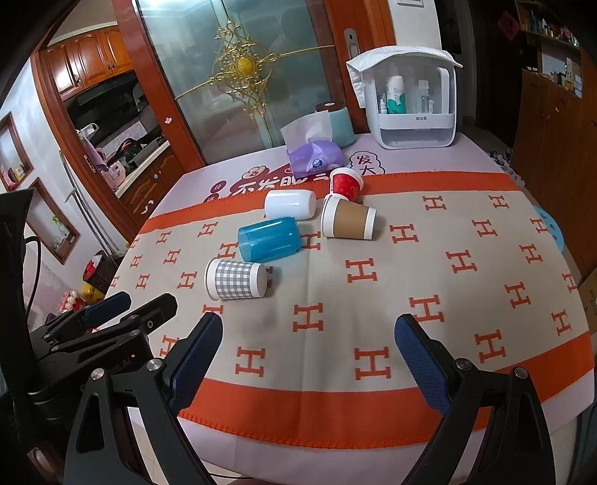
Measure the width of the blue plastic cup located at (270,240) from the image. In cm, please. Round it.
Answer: Around 7 cm, I'd say.
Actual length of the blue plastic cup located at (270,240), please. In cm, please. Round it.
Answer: 11 cm end to end.
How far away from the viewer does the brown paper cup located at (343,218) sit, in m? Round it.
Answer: Estimated at 0.38 m.
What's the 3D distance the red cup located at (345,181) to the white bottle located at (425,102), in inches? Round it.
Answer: About 15 in, straight-line.
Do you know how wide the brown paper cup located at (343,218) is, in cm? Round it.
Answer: 6 cm
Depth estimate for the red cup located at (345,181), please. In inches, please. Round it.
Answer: Looks like 17 in.
